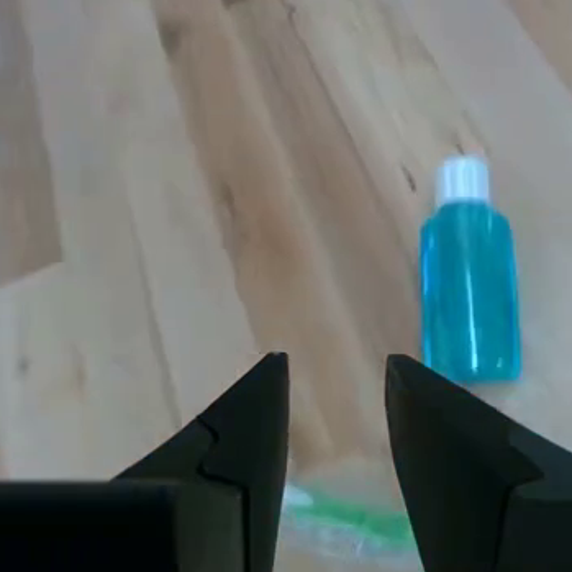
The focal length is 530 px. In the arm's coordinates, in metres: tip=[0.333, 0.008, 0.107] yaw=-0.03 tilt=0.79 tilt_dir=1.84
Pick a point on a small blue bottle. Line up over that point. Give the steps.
Small blue bottle: pixel (471, 308)
Where the gripper would land: (398, 438)
Error right in the image ~ 0.033 m
Error up in the image ~ 0.045 m
Image right, in the arm's axes = (cos(yaw), sin(yaw)) = (cos(-0.03), sin(-0.03)) = (1.000, -0.030)
Image up, in the arm's axes = (-sin(yaw), cos(yaw)) = (0.030, 1.000)
Move = error right * image right + error up * image up = 0.033 * (1.000, -0.030) + 0.045 * (0.030, 1.000) = (0.034, 0.044) m
New position = tip + move = (0.333, 0.008) + (0.034, 0.044) = (0.367, 0.052) m
Length of the move = sqrt(0.034**2 + 0.044**2) = 0.056 m
Lined up already (within 0.02 m)? 0.056 >= 0.02, so no
